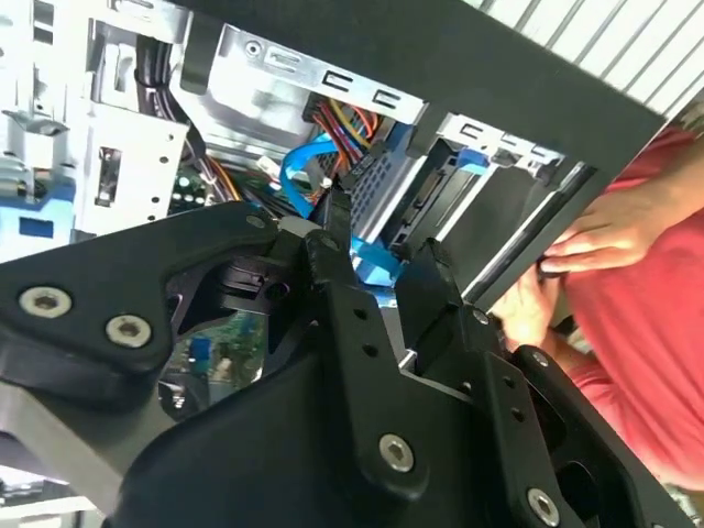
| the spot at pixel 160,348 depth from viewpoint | 7 cm |
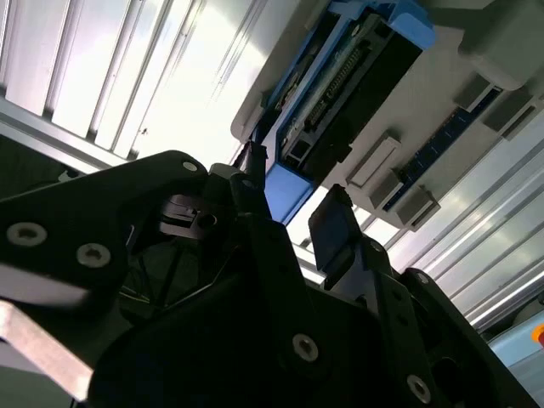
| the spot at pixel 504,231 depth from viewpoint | 36 cm |
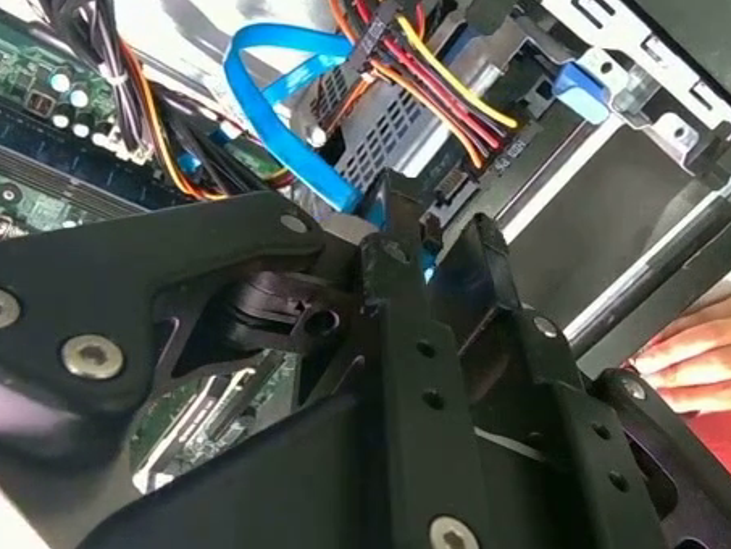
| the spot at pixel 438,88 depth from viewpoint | 17 cm |
